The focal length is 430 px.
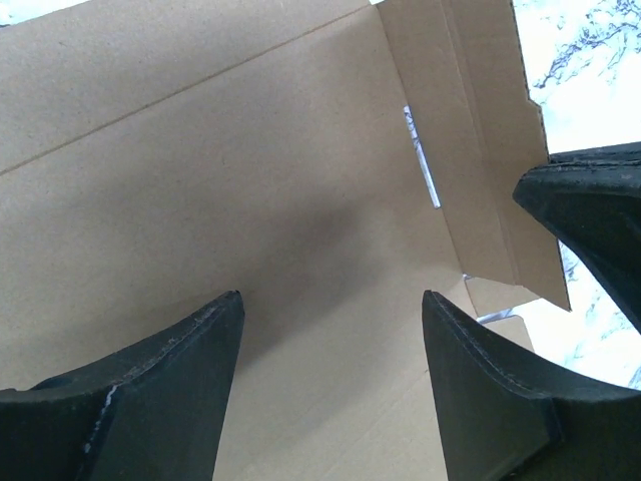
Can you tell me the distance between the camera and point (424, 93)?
0.17 metres

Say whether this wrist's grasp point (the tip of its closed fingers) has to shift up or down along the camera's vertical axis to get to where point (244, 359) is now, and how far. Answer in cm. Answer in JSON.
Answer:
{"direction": "down", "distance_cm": 2.3}

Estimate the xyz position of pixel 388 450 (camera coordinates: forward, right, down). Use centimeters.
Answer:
(20.9, 3.3, 10.3)

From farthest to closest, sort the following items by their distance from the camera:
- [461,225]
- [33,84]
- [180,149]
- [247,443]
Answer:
[461,225] → [247,443] → [180,149] → [33,84]

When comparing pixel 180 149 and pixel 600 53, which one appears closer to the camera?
pixel 180 149

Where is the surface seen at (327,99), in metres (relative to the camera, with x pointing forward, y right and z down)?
(0.163, 0.003, -0.053)

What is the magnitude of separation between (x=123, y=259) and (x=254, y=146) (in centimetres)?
5.5

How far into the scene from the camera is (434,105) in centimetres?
17.0

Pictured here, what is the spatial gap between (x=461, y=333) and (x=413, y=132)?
110 mm

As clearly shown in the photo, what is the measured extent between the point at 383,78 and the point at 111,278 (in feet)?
0.40

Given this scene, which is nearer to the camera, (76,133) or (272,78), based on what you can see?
(76,133)

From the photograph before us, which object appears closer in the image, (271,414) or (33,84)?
(33,84)

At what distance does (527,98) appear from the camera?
132 mm

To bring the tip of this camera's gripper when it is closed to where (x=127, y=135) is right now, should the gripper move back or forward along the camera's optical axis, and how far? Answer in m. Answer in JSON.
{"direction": "back", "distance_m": 0.018}

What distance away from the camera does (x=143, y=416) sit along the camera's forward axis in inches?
3.12

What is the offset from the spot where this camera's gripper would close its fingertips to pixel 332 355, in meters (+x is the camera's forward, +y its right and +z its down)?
(0.034, 0.001, 0.028)

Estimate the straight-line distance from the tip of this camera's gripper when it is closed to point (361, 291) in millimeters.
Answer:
39

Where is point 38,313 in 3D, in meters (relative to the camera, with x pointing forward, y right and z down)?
(0.127, -0.079, 0.020)

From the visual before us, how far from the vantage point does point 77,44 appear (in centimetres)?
12.2

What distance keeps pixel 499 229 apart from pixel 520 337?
0.10m

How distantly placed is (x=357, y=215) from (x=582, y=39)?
0.18 metres

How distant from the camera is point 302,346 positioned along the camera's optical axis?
17.4cm

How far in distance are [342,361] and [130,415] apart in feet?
0.40

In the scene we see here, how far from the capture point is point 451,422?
10.5cm

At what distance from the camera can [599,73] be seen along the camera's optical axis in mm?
256

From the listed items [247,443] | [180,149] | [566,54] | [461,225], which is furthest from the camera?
[566,54]

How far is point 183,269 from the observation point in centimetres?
14.6
